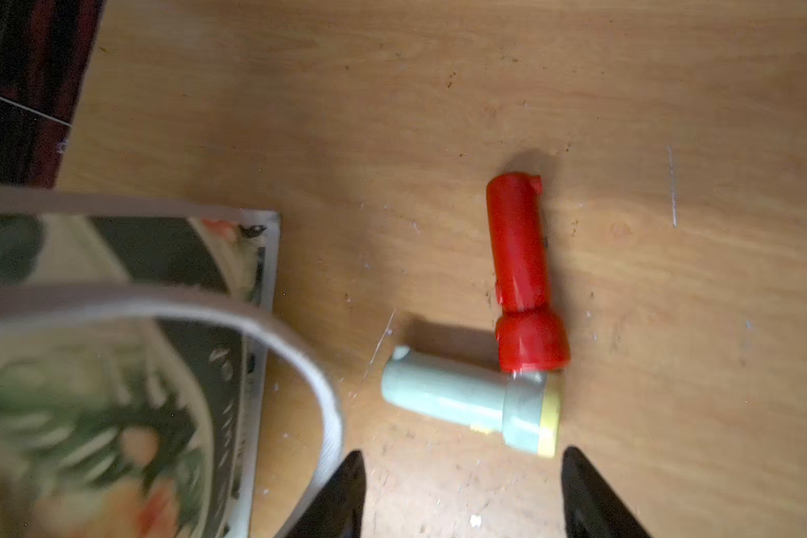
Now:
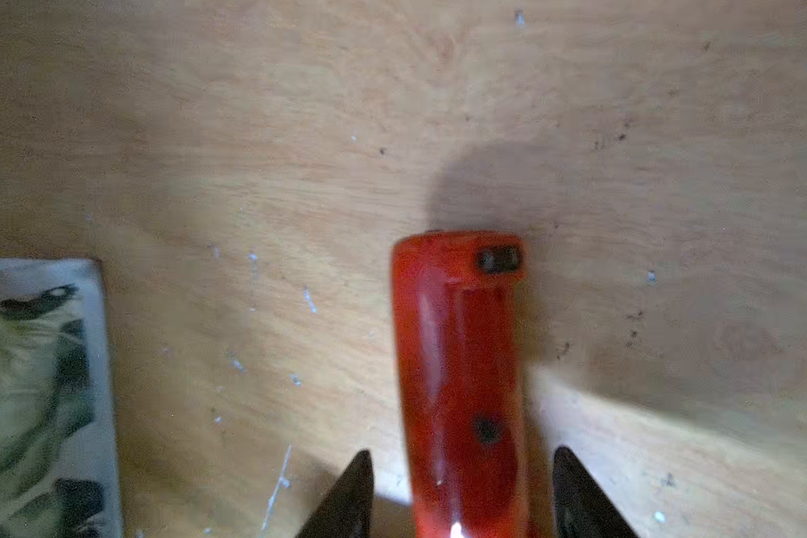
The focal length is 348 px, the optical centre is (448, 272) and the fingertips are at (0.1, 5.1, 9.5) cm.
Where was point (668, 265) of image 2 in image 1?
[587, 199]
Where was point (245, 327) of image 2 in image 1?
[375, 244]
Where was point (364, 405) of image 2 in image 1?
[442, 280]
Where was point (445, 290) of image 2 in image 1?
[513, 189]
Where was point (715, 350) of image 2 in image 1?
[607, 234]
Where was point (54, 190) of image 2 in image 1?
[256, 175]
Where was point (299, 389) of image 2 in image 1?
[404, 275]
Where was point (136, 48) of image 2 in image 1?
[327, 105]
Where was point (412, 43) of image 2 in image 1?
[477, 110]
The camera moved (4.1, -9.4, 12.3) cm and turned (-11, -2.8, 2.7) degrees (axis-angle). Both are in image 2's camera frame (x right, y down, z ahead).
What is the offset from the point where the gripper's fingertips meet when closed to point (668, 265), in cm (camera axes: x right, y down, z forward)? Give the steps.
Same point in image 1: (587, 199)
Lens distortion: small, but non-square pixels can throw off triangulation
Depth by eye ≈ 10.2 cm
Right of the camera = (x − centre x) × depth ÷ focal length = (668 − 448) × 10.2 ÷ 348 = 6.4 cm
Down from the camera = (y − centre y) × depth ÷ focal length = (265 − 272) × 10.2 ÷ 348 = -0.2 cm
From the fingertips = (right, down, depth) − fingertips = (6.4, -0.2, 10.2) − (0.1, 5.1, 9.5) = (6.3, -5.3, 0.7) cm
Would closing now pinch that exact spot? no
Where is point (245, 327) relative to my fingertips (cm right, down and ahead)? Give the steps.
Same point in image 1: (375, 244)
Lens distortion: small
Corrected for the turn = (375, 244) rotated by (11, 2.8, -2.7) degrees = (388, 179)
Shift in y = 179 − 327 = -148 px
Pixels from centre = 179 − 272 = -93 px
Depth = (focal length × move down − pixels from centre × move ahead) ÷ shift = (348 × (-9.4) − (-93) × 12.3) ÷ (-148) = (-3271.2 − (-1143.9)) ÷ (-148) = -2127.3 ÷ (-148) = 14.4 cm
Right of the camera ≈ -8.4 cm
Down from the camera ≈ 2.1 cm
From the fingertips = (right, down, depth) − fingertips = (-8.4, 2.1, 14.4) − (0.1, 5.1, 9.5) = (-8.5, -3.0, 4.9) cm
Would closing now pinch that exact spot? no
